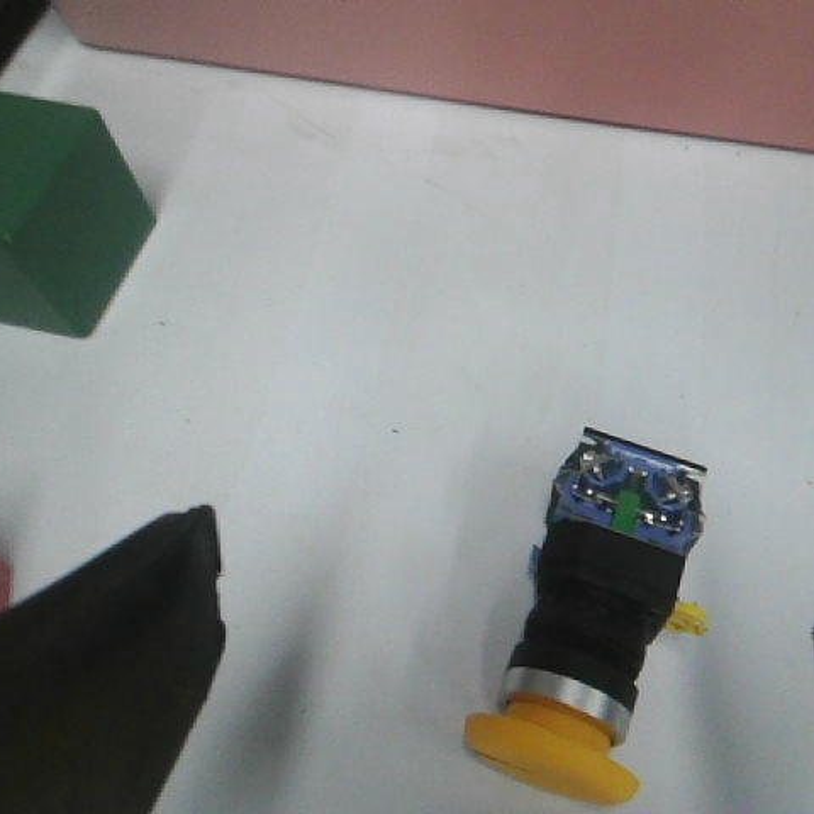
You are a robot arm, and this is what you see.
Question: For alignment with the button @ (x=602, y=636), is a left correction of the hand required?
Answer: no

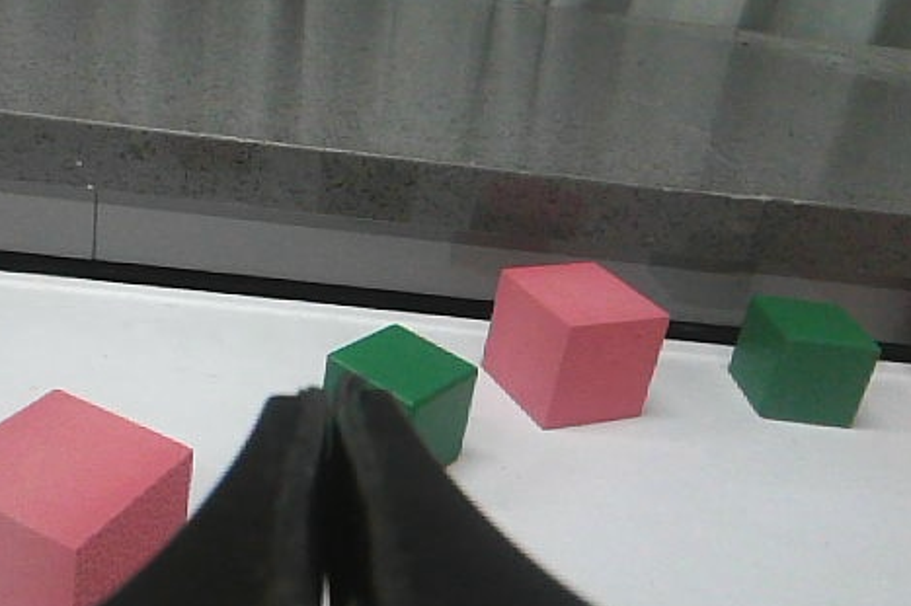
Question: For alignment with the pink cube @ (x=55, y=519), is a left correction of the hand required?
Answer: yes

